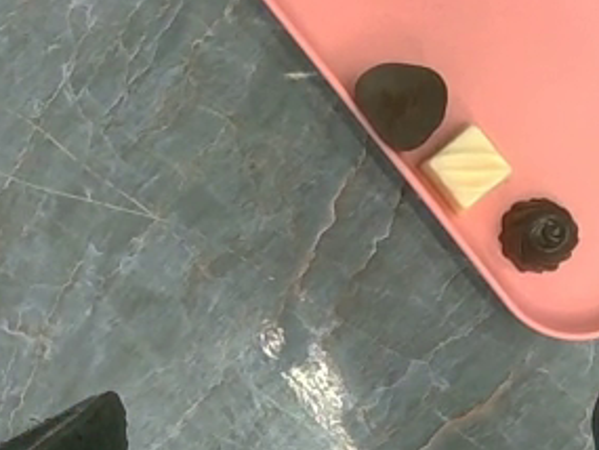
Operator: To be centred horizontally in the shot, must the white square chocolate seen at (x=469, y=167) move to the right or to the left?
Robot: Left.
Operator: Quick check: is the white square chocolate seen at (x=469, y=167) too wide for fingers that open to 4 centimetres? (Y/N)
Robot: N.
